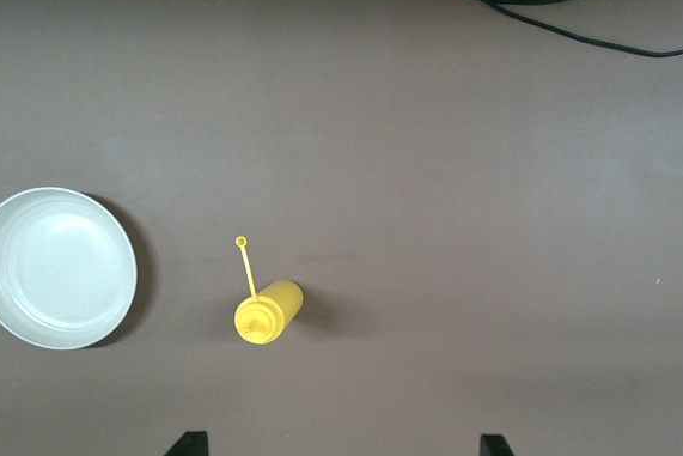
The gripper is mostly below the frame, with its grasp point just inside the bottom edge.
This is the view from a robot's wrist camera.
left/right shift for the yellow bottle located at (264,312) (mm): left 94
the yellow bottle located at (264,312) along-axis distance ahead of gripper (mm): 276
